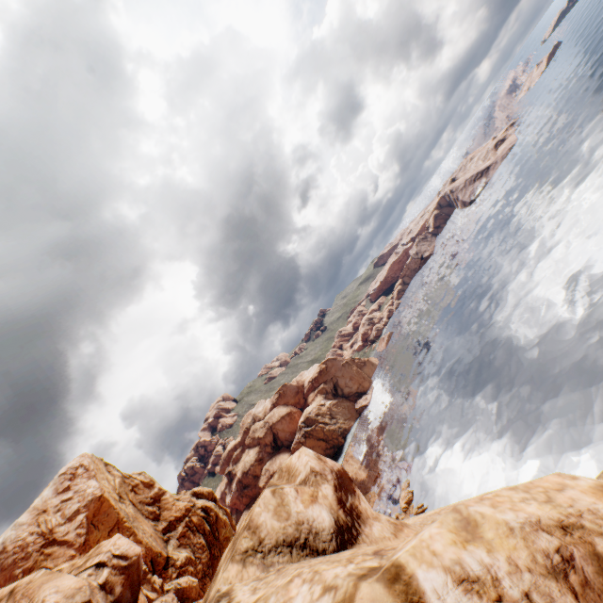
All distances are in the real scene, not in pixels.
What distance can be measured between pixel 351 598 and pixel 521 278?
72.1 meters

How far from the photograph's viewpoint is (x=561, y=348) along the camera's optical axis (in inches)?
1580

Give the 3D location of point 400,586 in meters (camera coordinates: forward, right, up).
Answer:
(1.67, 0.55, -1.58)

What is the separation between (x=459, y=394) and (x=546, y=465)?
76.6ft

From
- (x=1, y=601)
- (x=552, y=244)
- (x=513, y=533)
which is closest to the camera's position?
(x=513, y=533)

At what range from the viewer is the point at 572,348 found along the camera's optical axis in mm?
38438

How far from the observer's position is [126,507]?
3597 centimetres

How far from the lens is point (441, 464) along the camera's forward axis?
48719mm

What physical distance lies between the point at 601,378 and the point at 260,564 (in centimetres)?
4453

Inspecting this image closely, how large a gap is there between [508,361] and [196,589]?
50.4m

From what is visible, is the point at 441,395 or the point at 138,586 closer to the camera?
the point at 138,586

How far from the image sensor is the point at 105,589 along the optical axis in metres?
9.31

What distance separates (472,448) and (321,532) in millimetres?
51644

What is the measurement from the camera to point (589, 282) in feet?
139

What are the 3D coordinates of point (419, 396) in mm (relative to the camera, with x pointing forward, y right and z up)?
(70188, 27527, -22043)

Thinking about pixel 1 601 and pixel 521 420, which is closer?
pixel 1 601

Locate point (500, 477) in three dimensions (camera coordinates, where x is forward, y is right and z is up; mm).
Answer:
(37062, 24496, -21600)

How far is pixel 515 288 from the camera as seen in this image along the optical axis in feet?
193

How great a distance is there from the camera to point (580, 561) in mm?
1536

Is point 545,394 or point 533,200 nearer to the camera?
point 545,394

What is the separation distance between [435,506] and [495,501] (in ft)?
179

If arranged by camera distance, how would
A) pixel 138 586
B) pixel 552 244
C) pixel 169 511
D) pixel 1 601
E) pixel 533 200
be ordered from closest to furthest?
pixel 1 601
pixel 138 586
pixel 169 511
pixel 552 244
pixel 533 200

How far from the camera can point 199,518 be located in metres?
41.6
